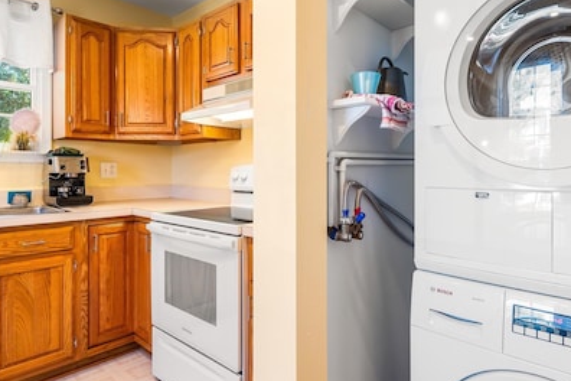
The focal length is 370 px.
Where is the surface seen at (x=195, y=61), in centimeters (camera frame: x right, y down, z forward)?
(-61, -88, 254)

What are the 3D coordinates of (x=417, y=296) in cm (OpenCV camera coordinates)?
(34, 28, 98)

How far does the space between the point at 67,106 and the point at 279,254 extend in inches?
84.9

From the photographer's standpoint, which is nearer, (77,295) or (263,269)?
(263,269)

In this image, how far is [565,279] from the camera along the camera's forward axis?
2.54 feet

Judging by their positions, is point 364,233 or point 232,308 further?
point 232,308

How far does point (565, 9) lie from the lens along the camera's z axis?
2.67 feet

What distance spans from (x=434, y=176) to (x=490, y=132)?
0.56 ft

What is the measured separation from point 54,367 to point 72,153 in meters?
1.29

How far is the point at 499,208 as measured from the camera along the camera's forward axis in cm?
86

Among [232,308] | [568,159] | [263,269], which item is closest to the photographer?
[568,159]

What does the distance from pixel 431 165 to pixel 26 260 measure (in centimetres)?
205

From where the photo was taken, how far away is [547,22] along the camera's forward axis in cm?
84

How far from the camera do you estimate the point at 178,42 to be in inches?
106

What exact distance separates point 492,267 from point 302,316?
468 mm

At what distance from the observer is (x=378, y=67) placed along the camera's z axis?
130 centimetres

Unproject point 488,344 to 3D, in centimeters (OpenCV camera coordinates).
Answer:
(46, 35, 86)

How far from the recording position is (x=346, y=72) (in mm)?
1156

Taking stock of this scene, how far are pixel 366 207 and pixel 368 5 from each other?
64 centimetres

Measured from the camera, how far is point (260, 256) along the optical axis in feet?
3.39

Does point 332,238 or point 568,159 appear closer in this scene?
point 568,159

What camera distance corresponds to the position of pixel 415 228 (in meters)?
1.01

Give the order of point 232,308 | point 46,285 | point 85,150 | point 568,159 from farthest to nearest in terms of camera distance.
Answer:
point 85,150 → point 46,285 → point 232,308 → point 568,159
